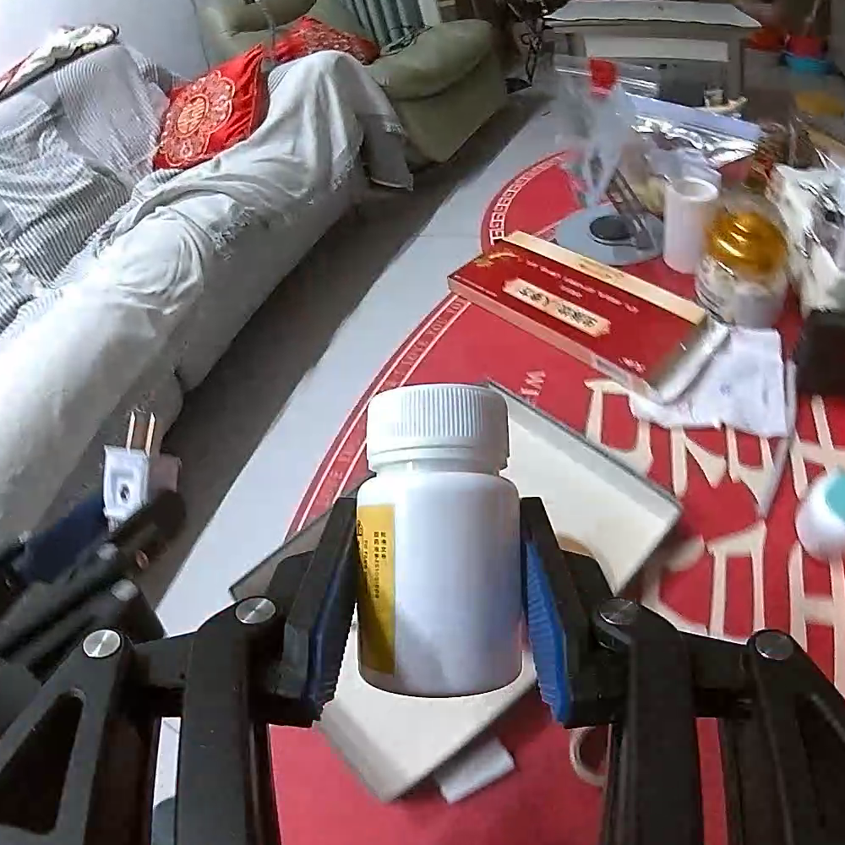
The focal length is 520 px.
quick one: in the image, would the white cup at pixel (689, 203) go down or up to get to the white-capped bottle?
Down.

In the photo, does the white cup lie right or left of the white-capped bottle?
Right.

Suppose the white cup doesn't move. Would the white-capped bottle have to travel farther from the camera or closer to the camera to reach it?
Farther.

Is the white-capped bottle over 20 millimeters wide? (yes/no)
Yes.

